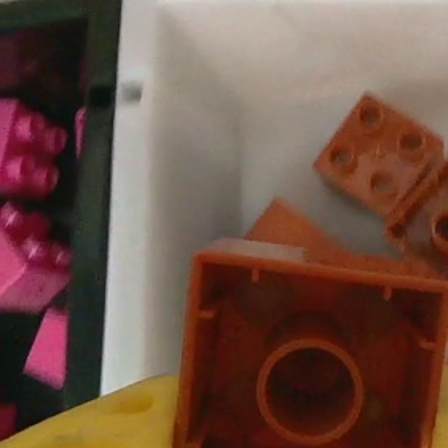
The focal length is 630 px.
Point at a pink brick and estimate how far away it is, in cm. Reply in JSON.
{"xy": [8, 150], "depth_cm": 22.5}
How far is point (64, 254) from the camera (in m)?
0.230
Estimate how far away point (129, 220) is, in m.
0.157
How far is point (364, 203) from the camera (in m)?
0.200
